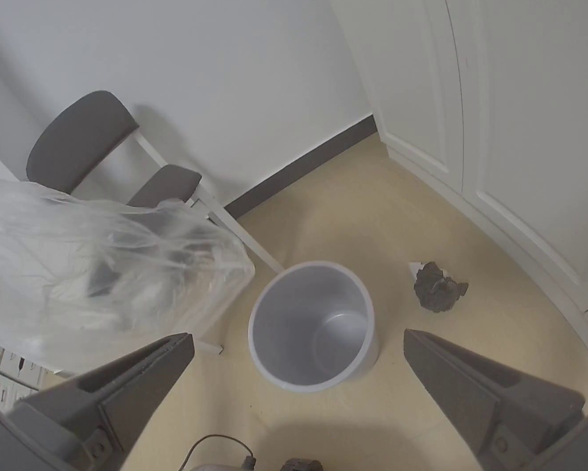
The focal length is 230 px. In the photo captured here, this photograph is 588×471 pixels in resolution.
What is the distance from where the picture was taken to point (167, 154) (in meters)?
0.794

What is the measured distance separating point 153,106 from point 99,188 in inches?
16.89

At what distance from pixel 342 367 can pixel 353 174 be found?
694 millimetres

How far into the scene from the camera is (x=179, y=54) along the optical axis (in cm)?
57.8

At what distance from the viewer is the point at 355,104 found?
86.8cm

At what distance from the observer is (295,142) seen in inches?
36.04

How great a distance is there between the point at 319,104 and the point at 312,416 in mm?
1027

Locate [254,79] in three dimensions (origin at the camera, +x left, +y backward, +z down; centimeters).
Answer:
(14.4, -70.9, -55.7)

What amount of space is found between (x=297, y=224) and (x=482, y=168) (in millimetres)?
629

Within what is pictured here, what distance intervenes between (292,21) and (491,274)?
982 millimetres

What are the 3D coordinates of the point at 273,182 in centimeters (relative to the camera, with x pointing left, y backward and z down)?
(9.2, -101.4, -23.7)

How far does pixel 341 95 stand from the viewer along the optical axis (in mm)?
826

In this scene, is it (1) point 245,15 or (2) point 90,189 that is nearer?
(1) point 245,15

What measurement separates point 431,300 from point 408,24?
20.97 inches

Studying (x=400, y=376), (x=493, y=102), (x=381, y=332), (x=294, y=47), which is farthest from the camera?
(x=294, y=47)

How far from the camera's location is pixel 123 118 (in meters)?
0.563

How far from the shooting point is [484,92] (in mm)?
264

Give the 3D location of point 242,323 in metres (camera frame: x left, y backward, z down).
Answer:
(0.169, -0.721, 0.289)

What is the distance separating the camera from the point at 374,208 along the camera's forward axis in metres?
0.743

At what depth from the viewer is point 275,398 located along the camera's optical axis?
53.4 cm

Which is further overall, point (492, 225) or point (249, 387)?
point (249, 387)

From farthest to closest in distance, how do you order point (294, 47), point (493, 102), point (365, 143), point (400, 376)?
point (365, 143)
point (294, 47)
point (400, 376)
point (493, 102)
